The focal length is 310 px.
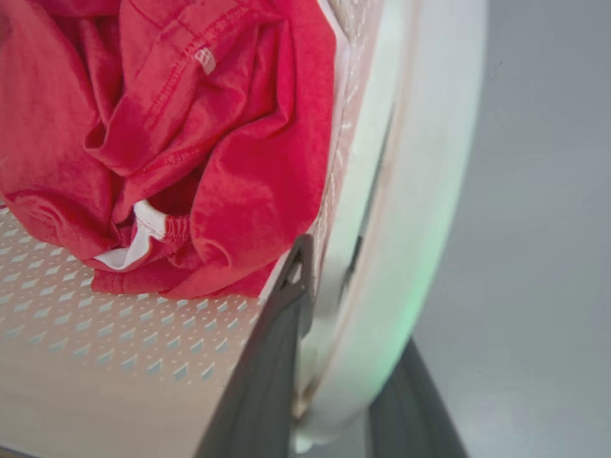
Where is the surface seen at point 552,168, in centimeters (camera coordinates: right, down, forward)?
(15.7, -3.8, 18.9)

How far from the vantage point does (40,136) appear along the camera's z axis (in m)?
0.170

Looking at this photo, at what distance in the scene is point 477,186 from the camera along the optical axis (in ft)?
0.658

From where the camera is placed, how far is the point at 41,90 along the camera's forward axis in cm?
16.3

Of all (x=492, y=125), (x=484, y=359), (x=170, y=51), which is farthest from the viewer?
(x=484, y=359)

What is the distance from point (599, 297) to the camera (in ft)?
0.675

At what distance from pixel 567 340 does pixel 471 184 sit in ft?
0.465

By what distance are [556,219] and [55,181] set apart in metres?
0.311

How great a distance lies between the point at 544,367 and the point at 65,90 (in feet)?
1.178

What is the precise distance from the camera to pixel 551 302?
0.697ft

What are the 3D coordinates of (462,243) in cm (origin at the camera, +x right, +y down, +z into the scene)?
(10.8, 1.0, 21.2)

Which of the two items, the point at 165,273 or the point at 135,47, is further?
the point at 165,273

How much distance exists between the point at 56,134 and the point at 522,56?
0.268m

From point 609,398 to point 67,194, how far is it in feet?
1.348

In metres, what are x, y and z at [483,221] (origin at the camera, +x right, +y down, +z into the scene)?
(0.120, -0.005, 0.206)

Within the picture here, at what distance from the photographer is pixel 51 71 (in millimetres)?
160

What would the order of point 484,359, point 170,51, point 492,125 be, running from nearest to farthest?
point 170,51 → point 492,125 → point 484,359

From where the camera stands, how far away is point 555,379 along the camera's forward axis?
0.227 metres

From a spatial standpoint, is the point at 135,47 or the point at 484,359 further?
the point at 484,359

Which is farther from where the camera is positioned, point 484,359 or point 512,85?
point 484,359

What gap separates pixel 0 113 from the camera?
160 millimetres

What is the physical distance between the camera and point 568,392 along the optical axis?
0.749 ft
